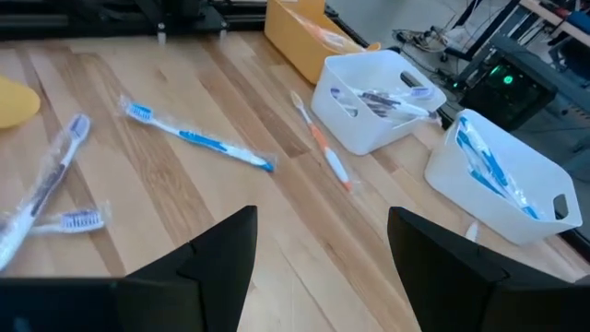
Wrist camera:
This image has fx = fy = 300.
Operator: If the jaws kept going straight ahead, would they pass within 5 cm of the orange-and-white toothbrush @ (330, 156)?
1. No 2. Yes
Robot: 1. No
Operator: How far ahead of your fingertips is the white toothbrush @ (19, 225), counting only the way the gripper faces?
1. 15 cm 2. 11 cm
Robot: 2. 11 cm
Operator: In this picture, the blue-and-white toothbrush @ (140, 112) is left of the gripper or right?
1. right 2. left
Robot: 2. left
